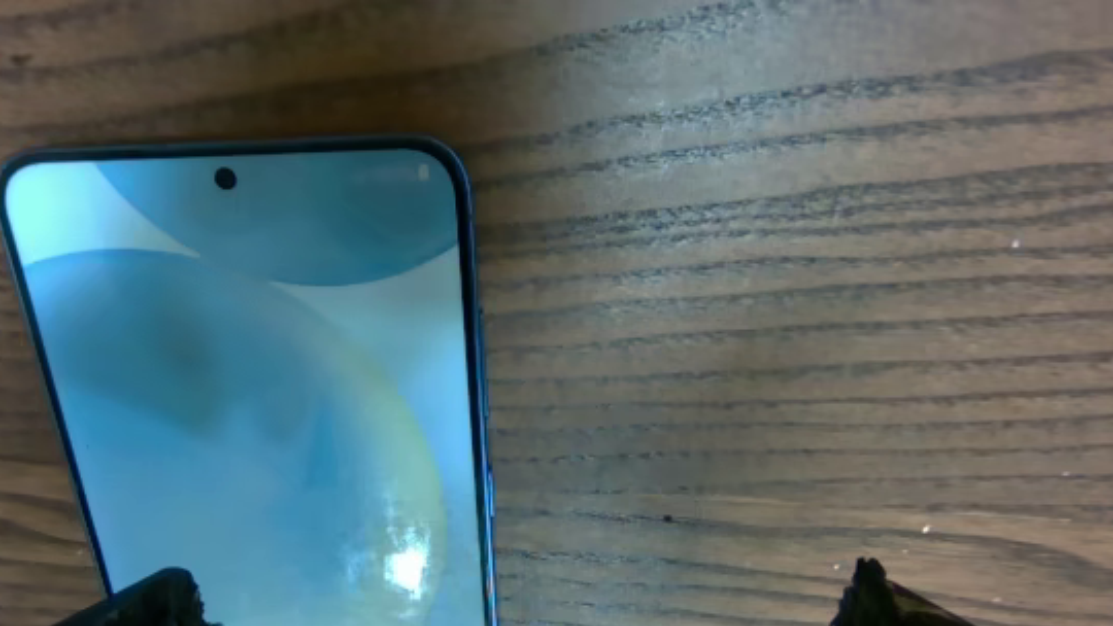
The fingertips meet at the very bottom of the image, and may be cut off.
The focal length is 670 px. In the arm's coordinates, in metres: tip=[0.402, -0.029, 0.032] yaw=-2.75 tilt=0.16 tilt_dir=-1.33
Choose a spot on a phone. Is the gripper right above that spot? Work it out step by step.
Phone: pixel (248, 287)
Going straight down, the gripper lands at: (522, 486)
Gap right in the picture ≈ -0.046 m
Gap up in the picture ≈ 0.042 m
Picture right, in the arm's axes = (cos(yaw), sin(yaw)) = (cos(-2.75), sin(-2.75)) = (-0.924, -0.382)
Picture up, in the arm's axes = (-sin(yaw), cos(yaw)) = (0.382, -0.924)
Move = gap right · picture right + gap up · picture up = -0.046 · (-0.924, -0.382) + 0.042 · (0.382, -0.924) = (0.059, -0.021) m
New position = tip + move = (0.402, -0.029) + (0.059, -0.021) = (0.461, -0.050) m
Distance to move = √(0.059² + (-0.021)²) = 0.063 m
Lined up (within 0.02 m)? 0.063 ≥ 0.02, so no
